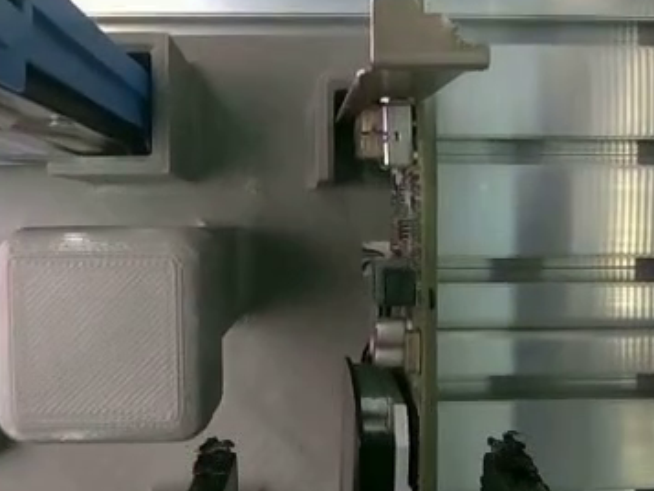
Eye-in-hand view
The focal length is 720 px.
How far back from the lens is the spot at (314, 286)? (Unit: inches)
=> 9.2 in
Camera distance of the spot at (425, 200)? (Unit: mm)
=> 166 mm
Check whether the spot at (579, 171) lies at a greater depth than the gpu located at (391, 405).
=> yep
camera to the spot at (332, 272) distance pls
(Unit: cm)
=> 23.5 cm
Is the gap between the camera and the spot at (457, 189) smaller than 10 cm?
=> nope
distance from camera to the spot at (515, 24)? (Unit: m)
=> 0.238 m
